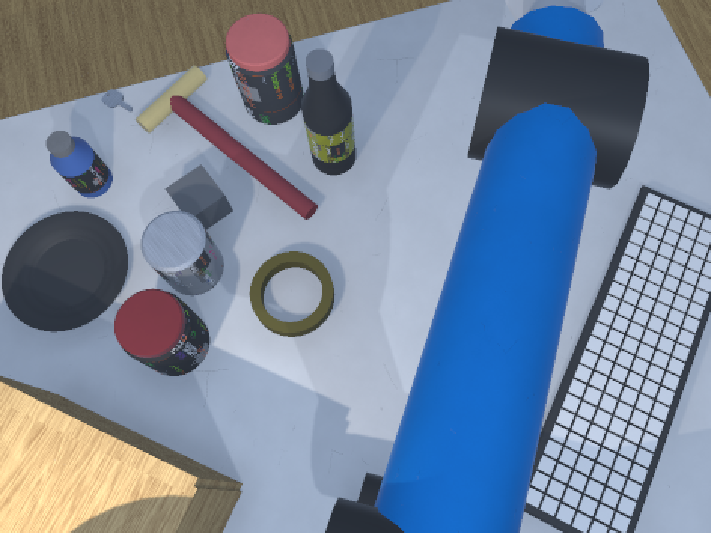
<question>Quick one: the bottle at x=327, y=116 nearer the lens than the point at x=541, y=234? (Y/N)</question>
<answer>N</answer>
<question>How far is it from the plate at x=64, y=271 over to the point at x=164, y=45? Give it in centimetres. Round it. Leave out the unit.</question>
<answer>135</answer>
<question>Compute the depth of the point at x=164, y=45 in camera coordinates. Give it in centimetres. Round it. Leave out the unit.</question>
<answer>212</answer>
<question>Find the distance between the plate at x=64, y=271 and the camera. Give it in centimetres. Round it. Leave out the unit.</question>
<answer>95</answer>
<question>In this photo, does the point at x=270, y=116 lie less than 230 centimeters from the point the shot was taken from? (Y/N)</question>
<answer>Y</answer>
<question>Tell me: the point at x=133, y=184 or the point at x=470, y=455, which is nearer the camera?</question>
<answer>point at x=470, y=455</answer>
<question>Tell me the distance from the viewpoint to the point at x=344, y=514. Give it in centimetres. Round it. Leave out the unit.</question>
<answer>38</answer>
